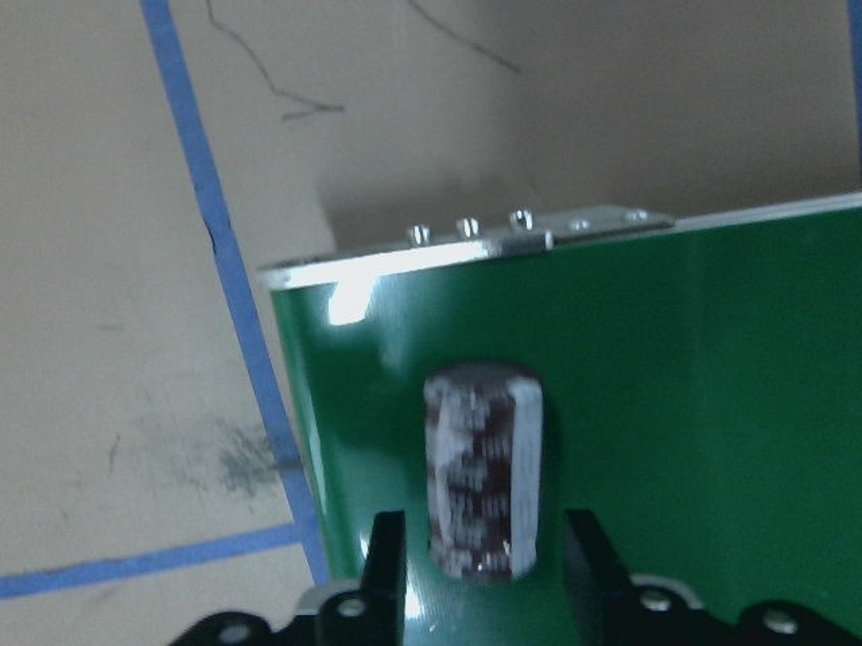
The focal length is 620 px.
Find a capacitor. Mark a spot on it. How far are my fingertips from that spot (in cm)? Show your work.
Where the fingertips would meet: pixel (482, 548), depth: about 16.0 cm
Capacitor: pixel (482, 407), depth: about 17.0 cm
Ahead = object depth - fingertip depth = 17.0 - 16.0 = 1.0 cm
Right of the fingertips: about 0.1 cm
Down from the fingertips: about -3.5 cm
Total distance = sqrt(ahead^2 + right^2 + down^2) = sqrt(1.0^2 + 0.1^2 + (-3.5)^2) = 3.6 cm
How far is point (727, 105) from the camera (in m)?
0.227
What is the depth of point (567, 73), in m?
0.226
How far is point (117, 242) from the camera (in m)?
0.241
